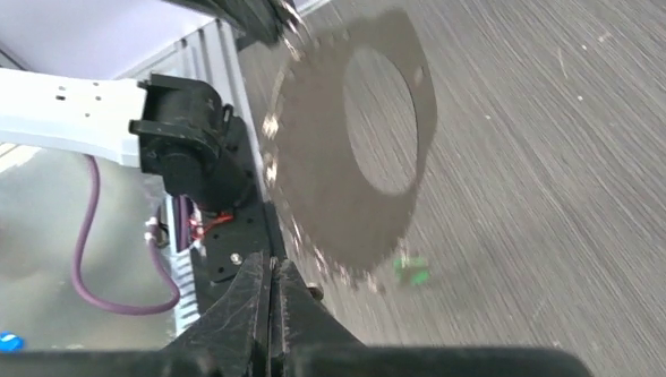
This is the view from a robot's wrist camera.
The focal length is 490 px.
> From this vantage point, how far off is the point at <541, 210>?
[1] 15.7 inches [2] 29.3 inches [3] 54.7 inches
[1]
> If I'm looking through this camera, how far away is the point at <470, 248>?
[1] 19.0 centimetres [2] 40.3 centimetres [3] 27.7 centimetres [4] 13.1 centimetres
[2]
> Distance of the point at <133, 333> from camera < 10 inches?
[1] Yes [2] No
[2]
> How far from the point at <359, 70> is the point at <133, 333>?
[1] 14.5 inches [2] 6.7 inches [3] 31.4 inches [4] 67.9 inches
[1]
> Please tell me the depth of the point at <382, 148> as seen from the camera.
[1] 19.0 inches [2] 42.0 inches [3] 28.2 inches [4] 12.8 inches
[1]
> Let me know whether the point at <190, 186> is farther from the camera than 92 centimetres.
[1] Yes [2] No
[2]
